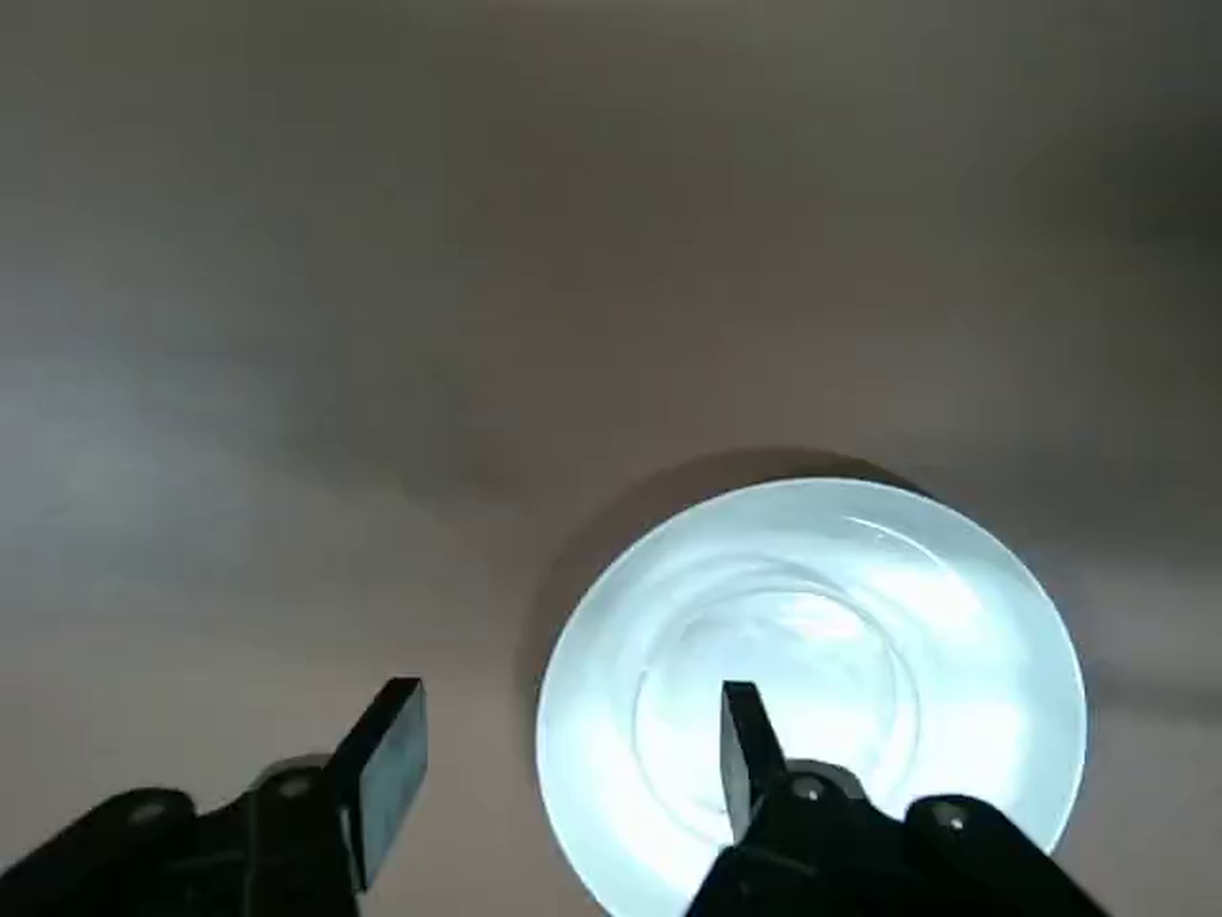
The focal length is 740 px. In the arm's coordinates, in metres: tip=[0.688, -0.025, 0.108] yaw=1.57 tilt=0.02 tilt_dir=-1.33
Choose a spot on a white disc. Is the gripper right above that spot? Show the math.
White disc: at (905, 650)
Spot straight below the gripper: (599, 587)
Offset right in the image: about 0.105 m
Offset up in the image: about -0.027 m
Image right, in the arm's axes = (cos(yaw), sin(yaw)) = (cos(1.57), sin(1.57)) = (0.001, 1.000)
Image up, in the arm's axes = (-sin(yaw), cos(yaw)) = (-1.000, 0.001)
Move = offset right * image right + offset up * image up = 0.105 * (0.001, 1.000) + (-0.027) * (-1.000, 0.001) = (0.027, 0.105) m
Target = tip + move = (0.688, -0.025) + (0.027, 0.105) = (0.715, 0.080) m
Distance to move = sqrt(0.027^2 + 0.105^2) = 0.108 m
Lined up (within 0.02 m)? 0.108 >= 0.02, so no
